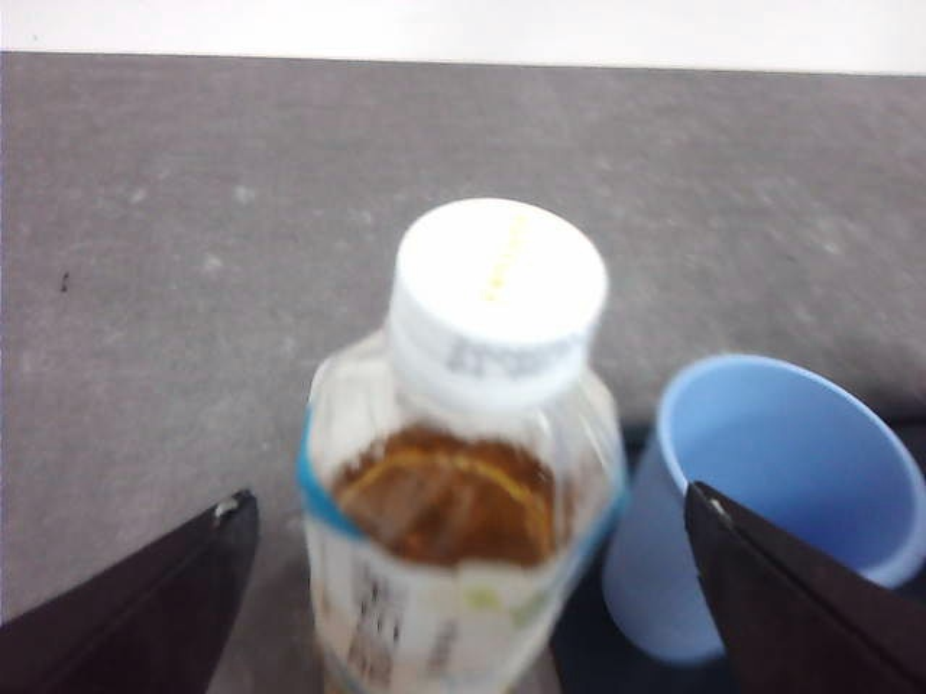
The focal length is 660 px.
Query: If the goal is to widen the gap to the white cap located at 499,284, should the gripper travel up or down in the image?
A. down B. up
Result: A
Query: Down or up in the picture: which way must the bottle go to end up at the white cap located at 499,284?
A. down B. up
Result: B
